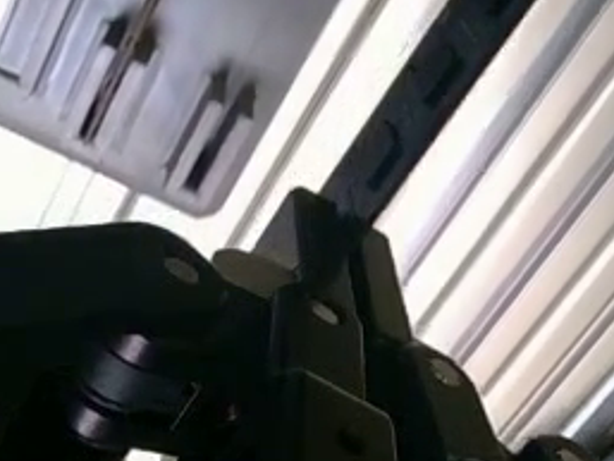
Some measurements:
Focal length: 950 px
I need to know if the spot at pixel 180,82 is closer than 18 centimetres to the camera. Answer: No.
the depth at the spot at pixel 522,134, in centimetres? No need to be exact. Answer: About 33 centimetres.
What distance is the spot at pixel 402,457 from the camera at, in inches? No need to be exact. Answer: About 4 inches.
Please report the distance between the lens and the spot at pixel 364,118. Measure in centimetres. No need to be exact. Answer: About 32 centimetres.
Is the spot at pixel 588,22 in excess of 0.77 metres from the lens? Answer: No.
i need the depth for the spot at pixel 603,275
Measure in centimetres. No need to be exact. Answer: About 35 centimetres.
